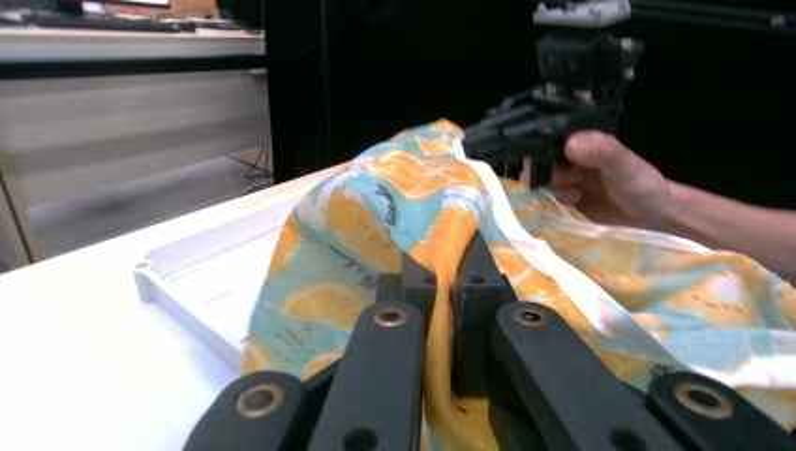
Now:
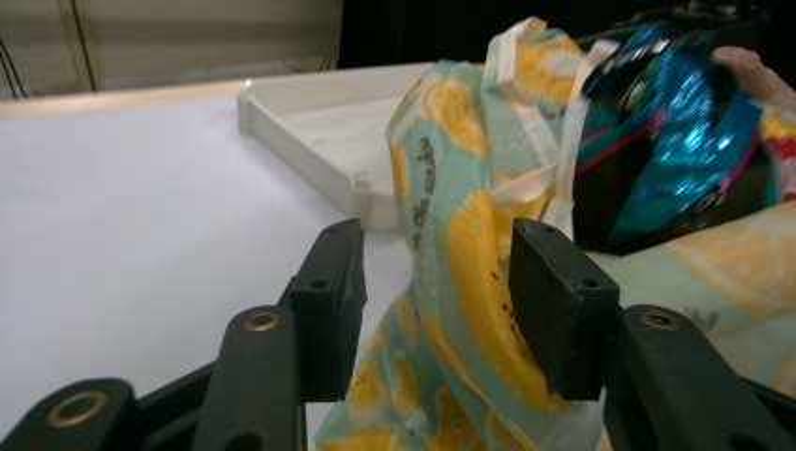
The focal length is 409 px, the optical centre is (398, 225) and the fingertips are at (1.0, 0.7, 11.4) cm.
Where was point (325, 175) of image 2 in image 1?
[220, 344]
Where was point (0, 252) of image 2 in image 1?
out of view
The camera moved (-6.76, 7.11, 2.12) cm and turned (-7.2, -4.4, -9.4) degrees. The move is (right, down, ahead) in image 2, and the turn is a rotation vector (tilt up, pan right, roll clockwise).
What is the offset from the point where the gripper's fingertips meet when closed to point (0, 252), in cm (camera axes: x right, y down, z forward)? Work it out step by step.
In image 1: out of view, so can't triangulate
Estimated depth ≈ 22.8 cm
Right of the camera ≈ -22.4 cm
Down from the camera ≈ 1.5 cm
From the fingertips = (right, down, depth) - fingertips = (-22.4, 1.5, 22.8) - (1.0, 0.7, 11.4) = (-23.4, 0.8, 11.4) cm
Between the fingers? no
